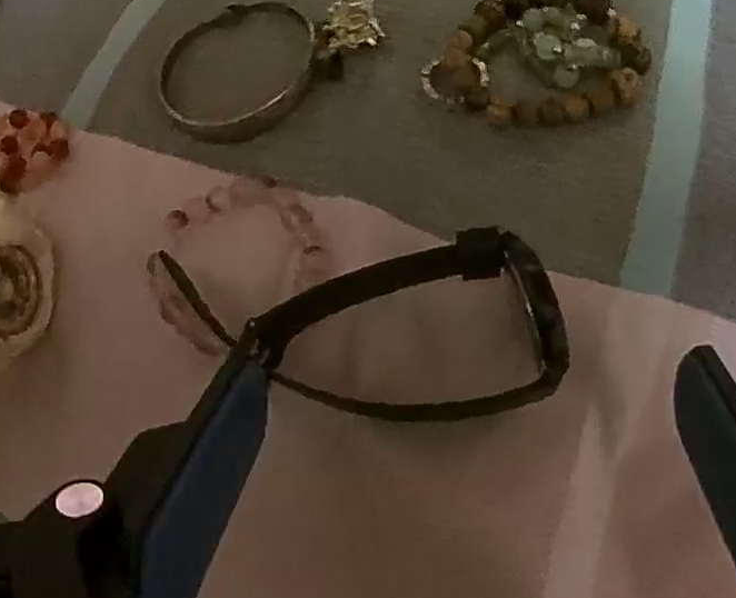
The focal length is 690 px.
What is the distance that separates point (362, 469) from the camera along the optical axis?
172mm

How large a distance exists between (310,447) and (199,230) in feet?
0.245

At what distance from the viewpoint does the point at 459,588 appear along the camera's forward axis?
0.157 m

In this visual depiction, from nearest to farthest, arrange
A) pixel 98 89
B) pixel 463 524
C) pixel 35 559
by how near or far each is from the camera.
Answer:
pixel 35 559
pixel 463 524
pixel 98 89

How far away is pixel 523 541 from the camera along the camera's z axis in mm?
158

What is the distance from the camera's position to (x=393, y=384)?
0.178m

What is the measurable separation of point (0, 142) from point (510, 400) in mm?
194

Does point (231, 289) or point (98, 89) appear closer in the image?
point (231, 289)

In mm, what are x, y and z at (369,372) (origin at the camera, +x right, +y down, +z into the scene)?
(0, 20, 181)

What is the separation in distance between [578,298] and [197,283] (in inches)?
4.28

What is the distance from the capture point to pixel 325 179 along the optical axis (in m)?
0.204

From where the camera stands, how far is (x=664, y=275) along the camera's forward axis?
0.175 meters

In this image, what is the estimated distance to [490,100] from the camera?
0.199m

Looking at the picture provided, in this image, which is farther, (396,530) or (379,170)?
(379,170)

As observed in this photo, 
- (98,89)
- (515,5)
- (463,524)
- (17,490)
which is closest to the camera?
(463,524)

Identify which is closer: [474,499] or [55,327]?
[474,499]

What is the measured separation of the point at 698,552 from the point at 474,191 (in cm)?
11.8

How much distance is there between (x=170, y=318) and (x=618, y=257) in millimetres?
129

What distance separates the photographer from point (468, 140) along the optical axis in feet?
0.661

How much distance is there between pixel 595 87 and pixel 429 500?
133mm

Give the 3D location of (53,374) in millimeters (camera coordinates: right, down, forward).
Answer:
(-97, 26, 195)

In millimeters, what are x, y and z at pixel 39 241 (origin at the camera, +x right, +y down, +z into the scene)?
(-108, -15, 206)

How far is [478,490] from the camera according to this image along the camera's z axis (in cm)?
16.5
